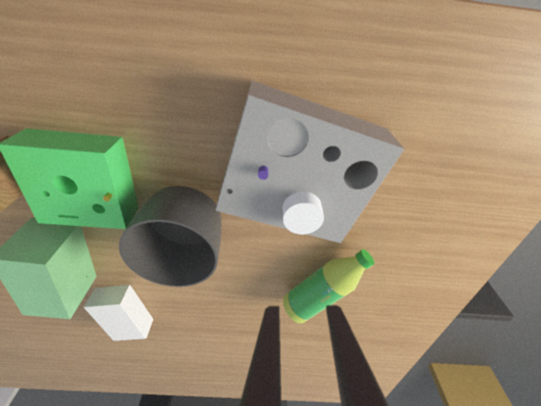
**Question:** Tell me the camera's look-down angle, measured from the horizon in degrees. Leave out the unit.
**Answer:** 53

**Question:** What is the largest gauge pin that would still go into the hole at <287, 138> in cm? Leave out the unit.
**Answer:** 4.6

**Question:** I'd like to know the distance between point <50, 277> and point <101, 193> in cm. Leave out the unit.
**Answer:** 15.8

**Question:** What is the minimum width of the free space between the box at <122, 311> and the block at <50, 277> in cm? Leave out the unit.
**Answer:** 3.2

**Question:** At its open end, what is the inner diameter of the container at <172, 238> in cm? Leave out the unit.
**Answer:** 12.5

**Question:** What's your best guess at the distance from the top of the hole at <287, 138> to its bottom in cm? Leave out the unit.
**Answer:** 0.4

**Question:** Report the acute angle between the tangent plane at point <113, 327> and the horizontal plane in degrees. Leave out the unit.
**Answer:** 0

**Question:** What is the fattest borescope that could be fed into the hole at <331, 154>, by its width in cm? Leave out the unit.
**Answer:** 2.1

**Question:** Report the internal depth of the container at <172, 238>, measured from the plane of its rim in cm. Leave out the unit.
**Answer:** 8.0

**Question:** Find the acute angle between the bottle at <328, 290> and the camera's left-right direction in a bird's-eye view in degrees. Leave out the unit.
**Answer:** 52

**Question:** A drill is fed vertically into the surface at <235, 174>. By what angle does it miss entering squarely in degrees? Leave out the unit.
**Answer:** 0

